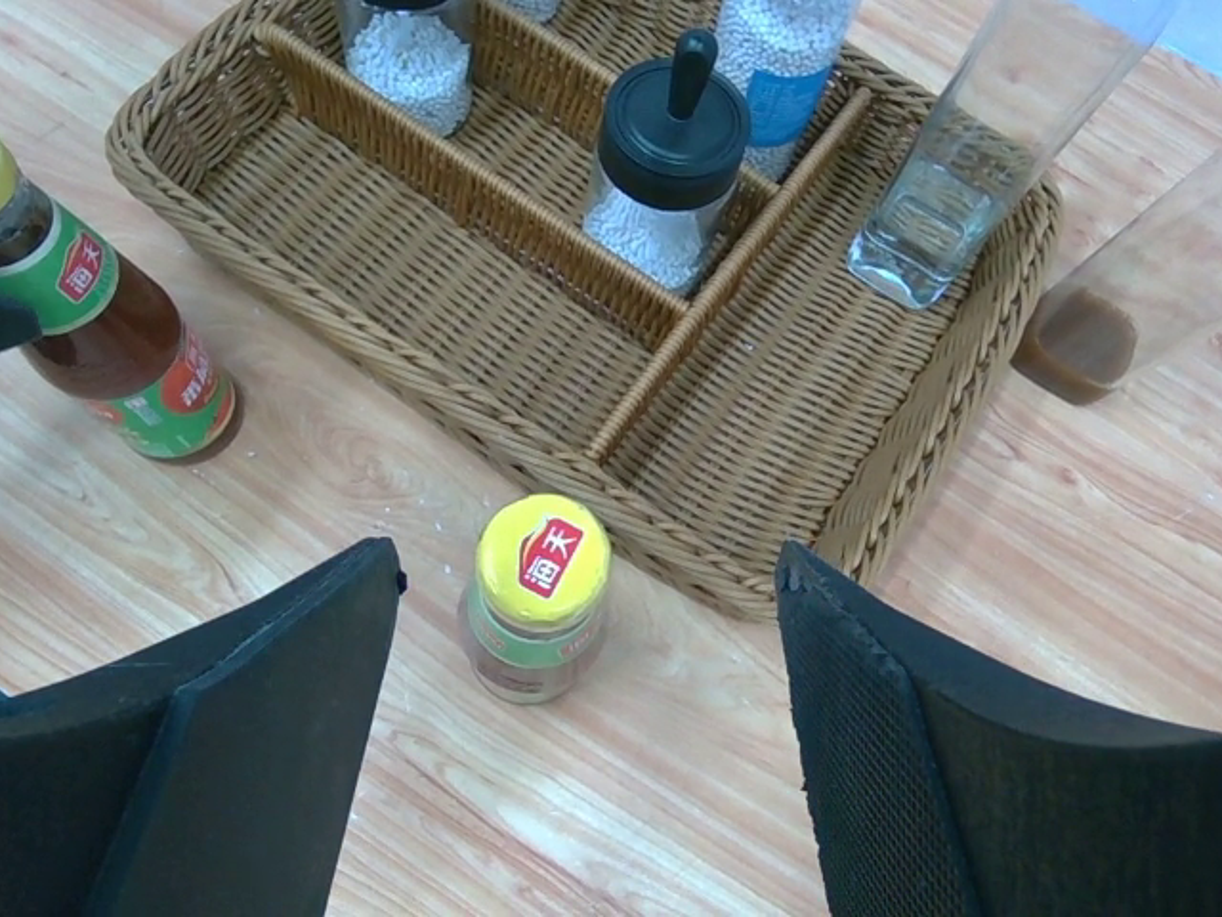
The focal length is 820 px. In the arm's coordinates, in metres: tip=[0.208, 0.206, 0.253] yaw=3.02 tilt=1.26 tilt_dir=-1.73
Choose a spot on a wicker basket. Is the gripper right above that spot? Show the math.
Wicker basket: pixel (745, 415)
Going straight down, the gripper lands at: (563, 613)
Gap right in the picture ~ 0.099 m
Gap up in the picture ~ 0.137 m
Picture right, in the arm's axes = (cos(yaw), sin(yaw)) = (cos(3.02), sin(3.02)) = (-0.993, 0.121)
Picture up, in the arm's axes = (-sin(yaw), cos(yaw)) = (-0.121, -0.993)
Move = gap right * picture right + gap up * picture up = 0.099 * (-0.993, 0.121) + 0.137 * (-0.121, -0.993) = (-0.115, -0.124) m
Target = tip + move = (0.208, 0.206) + (-0.115, -0.124) = (0.093, 0.082) m
Length of the move = sqrt((-0.115)**2 + (-0.124)**2) = 0.169 m
Lined up (within 0.02 m)? 0.169 >= 0.02, so no
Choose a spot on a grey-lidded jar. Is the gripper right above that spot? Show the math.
Grey-lidded jar: pixel (671, 142)
Going straight down, the gripper lands at: (563, 613)
Gap right in the picture ~ 0.042 m
Gap up in the picture ~ 0.204 m
Picture right, in the arm's axes = (cos(yaw), sin(yaw)) = (cos(3.02), sin(3.02)) = (-0.993, 0.121)
Picture up, in the arm's axes = (-sin(yaw), cos(yaw)) = (-0.121, -0.993)
Move = gap right * picture right + gap up * picture up = 0.042 * (-0.993, 0.121) + 0.204 * (-0.121, -0.993) = (-0.066, -0.197) m
Target = tip + move = (0.208, 0.206) + (-0.066, -0.197) = (0.142, 0.009) m
Length of the move = sqrt((-0.066)**2 + (-0.197)**2) = 0.208 m
Lined up (within 0.02 m)? 0.208 >= 0.02, so no
